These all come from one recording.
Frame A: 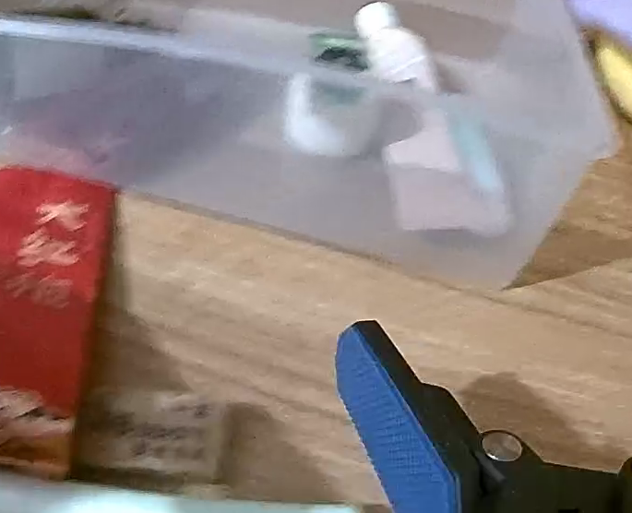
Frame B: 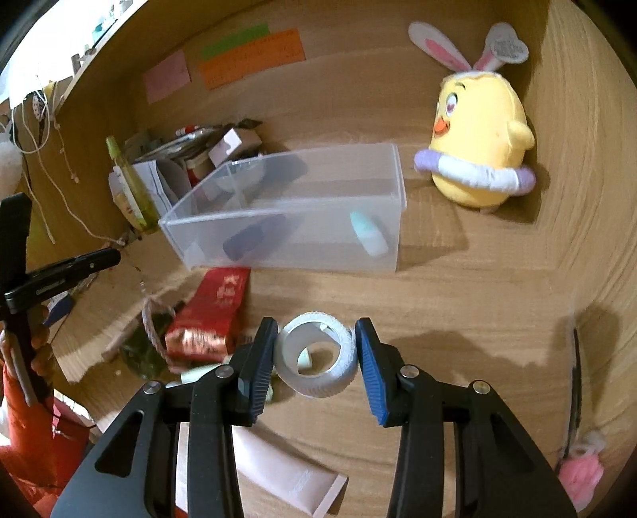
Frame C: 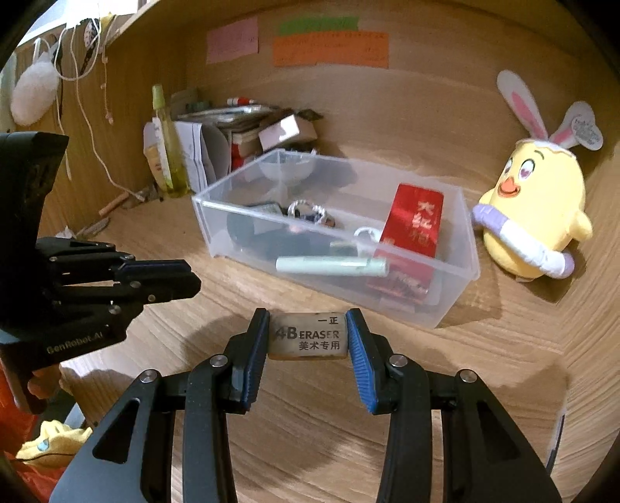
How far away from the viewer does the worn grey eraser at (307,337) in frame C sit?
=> Roughly 113 mm.
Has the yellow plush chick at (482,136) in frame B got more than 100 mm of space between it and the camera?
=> yep
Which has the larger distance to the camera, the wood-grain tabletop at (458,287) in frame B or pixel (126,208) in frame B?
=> Pixel (126,208) in frame B.
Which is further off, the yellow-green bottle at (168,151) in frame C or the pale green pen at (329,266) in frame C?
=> The more distant is the yellow-green bottle.
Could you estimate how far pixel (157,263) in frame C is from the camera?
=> The camera is 143 mm from pixel (157,263) in frame C.
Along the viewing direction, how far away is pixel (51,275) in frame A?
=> Depth: 171 mm.
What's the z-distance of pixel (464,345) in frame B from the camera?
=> About 152 mm from the camera.
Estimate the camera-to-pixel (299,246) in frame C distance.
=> It's about 196 mm away.
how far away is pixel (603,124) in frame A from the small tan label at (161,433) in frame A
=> Close to 152 mm.
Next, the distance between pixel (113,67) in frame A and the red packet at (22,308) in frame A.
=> That's roughly 79 mm.
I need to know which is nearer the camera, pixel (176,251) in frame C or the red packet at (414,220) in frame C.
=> That would be the red packet at (414,220) in frame C.
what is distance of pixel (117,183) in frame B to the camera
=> Depth: 372 mm.
